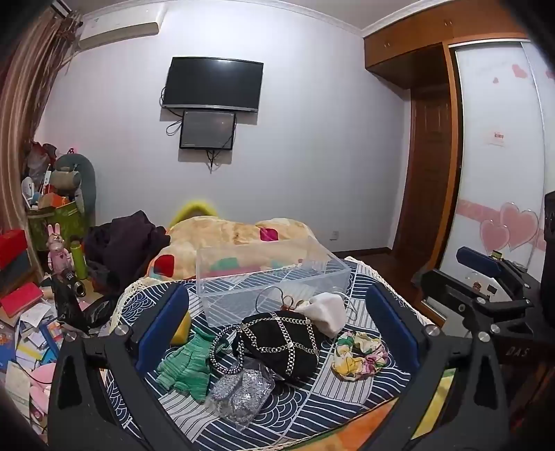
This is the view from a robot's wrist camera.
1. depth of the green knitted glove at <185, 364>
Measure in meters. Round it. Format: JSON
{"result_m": 0.2}
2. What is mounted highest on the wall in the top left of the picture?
It is a white air conditioner.
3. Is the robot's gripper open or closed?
The gripper is open.
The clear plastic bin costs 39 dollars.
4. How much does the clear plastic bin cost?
The clear plastic bin costs 39 dollars.
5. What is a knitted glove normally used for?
It is normally worn to keep a hand warm or protected.
